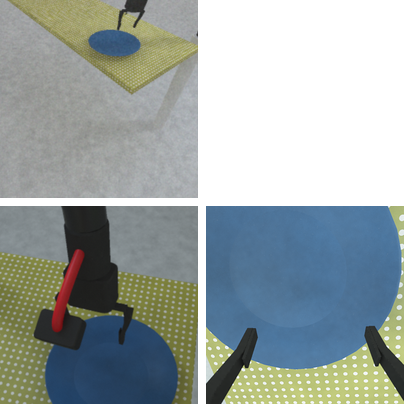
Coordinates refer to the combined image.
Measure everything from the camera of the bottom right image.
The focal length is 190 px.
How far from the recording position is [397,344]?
0.826 feet

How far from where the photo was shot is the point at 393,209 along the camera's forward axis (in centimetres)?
19.3

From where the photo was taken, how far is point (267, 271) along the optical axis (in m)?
0.23

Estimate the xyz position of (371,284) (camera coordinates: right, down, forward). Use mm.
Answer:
(73, -23, 211)

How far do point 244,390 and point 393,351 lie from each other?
24.1 centimetres

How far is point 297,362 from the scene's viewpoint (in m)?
0.26

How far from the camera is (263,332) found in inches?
10.26

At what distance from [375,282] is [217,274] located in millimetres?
185

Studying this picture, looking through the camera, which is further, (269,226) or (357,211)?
(269,226)

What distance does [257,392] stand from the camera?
31.9 centimetres

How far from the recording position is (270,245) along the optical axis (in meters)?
0.22

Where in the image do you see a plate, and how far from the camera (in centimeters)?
(290, 276), 23.0 centimeters

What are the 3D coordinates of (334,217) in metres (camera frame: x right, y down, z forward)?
(0.030, -0.089, 0.195)

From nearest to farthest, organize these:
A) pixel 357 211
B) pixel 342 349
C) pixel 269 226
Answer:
pixel 357 211 < pixel 269 226 < pixel 342 349

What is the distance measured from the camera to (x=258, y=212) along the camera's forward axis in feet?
0.68

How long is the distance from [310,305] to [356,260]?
0.252ft

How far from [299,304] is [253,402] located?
0.668 feet

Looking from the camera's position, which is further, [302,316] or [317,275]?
[302,316]
